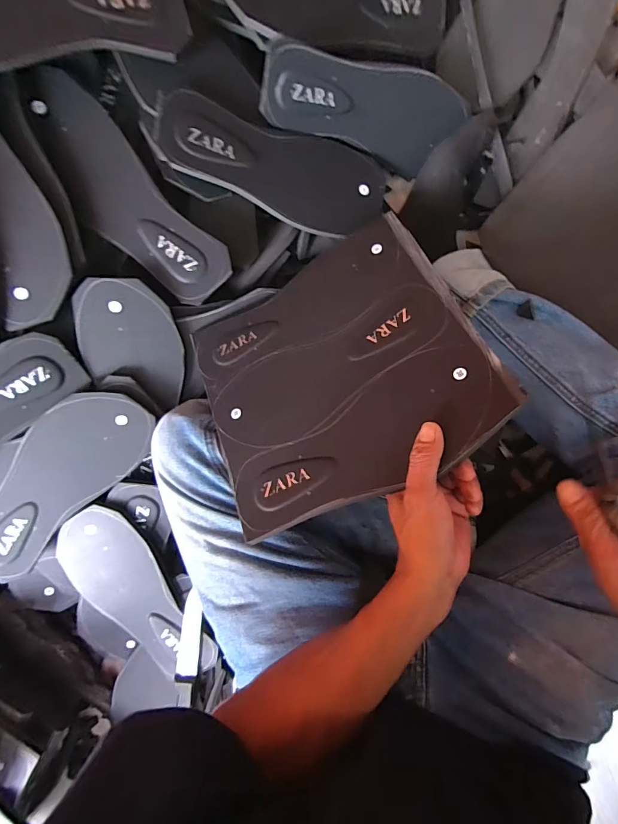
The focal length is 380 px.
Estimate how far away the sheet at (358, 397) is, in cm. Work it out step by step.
Edge pixels: (242, 529), (501, 363)
Real size ≈ 29.5 cm
Size in pixels = √((501 - 242)² + (529 - 363)²) = 308 px
Distance = focal length × real size / size in pixels = 380 × 29.5 / 308 = 36.4 cm
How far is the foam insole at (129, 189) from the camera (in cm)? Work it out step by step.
Edge pixels: (23, 80), (210, 295)
Real size ≈ 30.1 cm
Size in pixels = √((210 - 23)² + (295 - 80)²) = 285 px
Distance = focal length × real size / size in pixels = 380 × 30.1 / 285 = 40.1 cm
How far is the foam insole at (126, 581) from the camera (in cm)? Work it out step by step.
Edge pixels: (68, 520), (172, 678)
Real size ≈ 23.3 cm
Size in pixels = √((172 - 68)² + (678 - 520)²) = 189 px
Distance = focal length × real size / size in pixels = 380 × 23.3 / 189 = 46.8 cm
